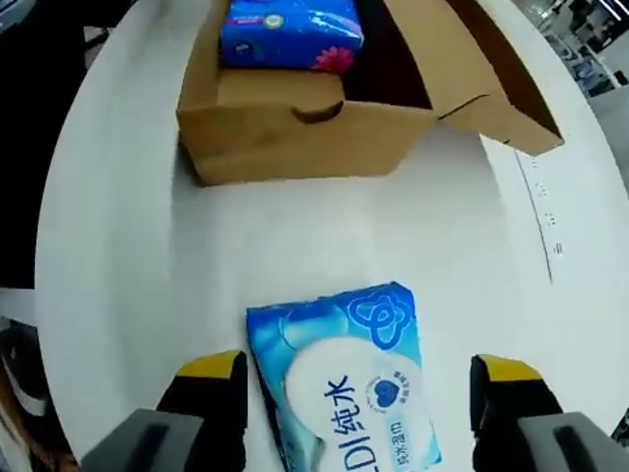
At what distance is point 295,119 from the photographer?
0.14 meters

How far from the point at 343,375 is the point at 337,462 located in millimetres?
54

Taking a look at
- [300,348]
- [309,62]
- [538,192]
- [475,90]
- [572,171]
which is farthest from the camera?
[572,171]

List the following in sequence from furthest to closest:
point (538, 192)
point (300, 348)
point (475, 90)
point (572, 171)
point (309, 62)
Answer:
point (572, 171), point (538, 192), point (309, 62), point (475, 90), point (300, 348)

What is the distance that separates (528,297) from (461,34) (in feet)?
1.04

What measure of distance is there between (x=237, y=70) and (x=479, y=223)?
0.965 feet

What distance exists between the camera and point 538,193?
0.27 meters

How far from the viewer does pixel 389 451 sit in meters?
0.11

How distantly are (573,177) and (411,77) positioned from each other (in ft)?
1.33

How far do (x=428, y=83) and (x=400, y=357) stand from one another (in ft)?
0.57

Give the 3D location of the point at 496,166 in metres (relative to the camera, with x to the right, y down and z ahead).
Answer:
(0.213, -0.084, 0.264)

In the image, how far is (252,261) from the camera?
199 mm

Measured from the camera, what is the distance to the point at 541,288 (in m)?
0.23

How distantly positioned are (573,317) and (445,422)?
0.25 meters

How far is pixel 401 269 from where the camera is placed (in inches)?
8.45

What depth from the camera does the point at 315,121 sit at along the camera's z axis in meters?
0.15

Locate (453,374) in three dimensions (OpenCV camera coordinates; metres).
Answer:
(0.119, 0.124, 0.196)

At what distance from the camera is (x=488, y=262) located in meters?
0.23

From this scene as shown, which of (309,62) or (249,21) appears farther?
(309,62)

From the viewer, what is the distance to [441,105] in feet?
0.49

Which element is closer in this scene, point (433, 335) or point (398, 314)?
point (398, 314)

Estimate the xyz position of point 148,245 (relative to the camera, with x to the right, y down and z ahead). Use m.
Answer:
(-0.133, 0.008, 0.189)

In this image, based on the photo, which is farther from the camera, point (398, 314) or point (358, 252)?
point (358, 252)
